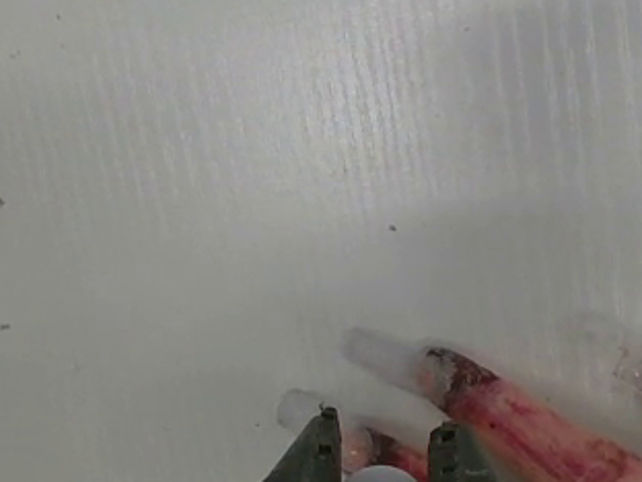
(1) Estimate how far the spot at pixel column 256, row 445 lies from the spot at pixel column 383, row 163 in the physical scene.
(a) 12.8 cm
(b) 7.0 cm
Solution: (b)
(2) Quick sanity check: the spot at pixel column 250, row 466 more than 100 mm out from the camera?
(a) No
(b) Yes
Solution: (b)
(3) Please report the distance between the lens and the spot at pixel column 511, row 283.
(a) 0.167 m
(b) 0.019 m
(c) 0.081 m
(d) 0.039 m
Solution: (a)
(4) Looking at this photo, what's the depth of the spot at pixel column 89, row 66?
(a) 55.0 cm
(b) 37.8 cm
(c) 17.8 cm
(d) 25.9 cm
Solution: (c)
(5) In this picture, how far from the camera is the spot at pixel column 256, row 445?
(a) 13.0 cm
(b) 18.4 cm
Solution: (b)
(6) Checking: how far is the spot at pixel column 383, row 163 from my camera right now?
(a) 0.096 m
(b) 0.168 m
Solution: (b)
